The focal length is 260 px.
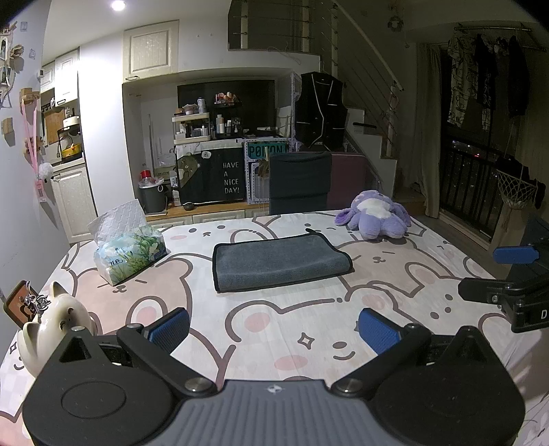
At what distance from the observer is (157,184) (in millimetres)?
2112

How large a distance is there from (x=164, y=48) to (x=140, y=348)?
7.425ft

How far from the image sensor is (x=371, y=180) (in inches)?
97.13

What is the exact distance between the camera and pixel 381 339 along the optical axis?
0.354 feet

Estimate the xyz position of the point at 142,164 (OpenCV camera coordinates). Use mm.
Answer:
(-1282, -843, 2183)

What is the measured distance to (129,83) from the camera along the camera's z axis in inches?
60.18

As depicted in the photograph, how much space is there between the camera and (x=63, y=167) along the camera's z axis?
5.498 ft

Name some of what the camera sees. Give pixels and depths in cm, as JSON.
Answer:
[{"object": "dark grey towel", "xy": [280, 261], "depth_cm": 57.8}, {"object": "purple plush toy", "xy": [375, 220], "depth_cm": 67.0}, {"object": "pink bear-print cloth", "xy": [308, 323], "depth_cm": 43.2}, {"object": "dark chair", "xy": [299, 184], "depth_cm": 142.9}, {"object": "tissue pack", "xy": [128, 252], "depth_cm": 51.7}]

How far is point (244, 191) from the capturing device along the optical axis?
2319 millimetres

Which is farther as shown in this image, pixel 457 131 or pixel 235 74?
pixel 457 131

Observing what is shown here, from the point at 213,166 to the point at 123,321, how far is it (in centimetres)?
196.3

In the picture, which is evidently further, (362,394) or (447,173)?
(447,173)

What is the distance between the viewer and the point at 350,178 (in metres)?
2.121

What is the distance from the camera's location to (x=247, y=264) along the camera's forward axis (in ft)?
1.856

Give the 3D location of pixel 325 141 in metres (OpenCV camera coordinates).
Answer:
(0.463, -0.973, 2.107)

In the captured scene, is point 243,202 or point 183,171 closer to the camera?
point 183,171

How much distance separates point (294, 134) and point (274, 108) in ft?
1.730

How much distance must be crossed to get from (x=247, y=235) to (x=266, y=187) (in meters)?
1.642
